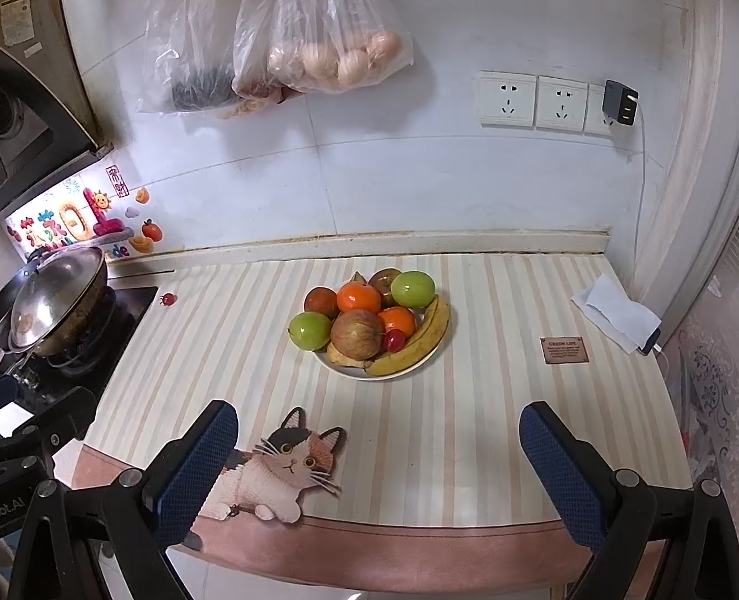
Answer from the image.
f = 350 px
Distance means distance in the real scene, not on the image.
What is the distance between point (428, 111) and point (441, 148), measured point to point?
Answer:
roughly 6.8 centimeters
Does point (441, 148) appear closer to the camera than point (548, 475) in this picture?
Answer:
no
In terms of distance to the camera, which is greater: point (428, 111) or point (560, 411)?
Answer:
point (428, 111)
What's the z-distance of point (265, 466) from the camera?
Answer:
roughly 41.0 centimeters
